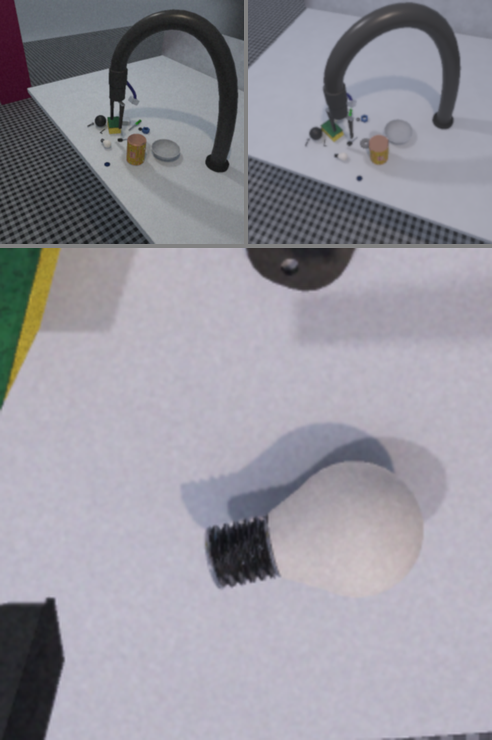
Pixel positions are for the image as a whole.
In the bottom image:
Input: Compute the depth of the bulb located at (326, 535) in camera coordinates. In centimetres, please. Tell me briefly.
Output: Depth: 18.7 centimetres.
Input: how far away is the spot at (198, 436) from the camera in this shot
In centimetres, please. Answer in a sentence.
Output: It's roughly 20.4 centimetres from the lens.
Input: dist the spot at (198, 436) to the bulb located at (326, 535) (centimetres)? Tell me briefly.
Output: approx 4.3 centimetres
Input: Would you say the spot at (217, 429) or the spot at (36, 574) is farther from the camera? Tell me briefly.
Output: The spot at (36, 574).
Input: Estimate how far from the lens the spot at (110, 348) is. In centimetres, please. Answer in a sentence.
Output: It's roughly 18.8 centimetres from the lens.
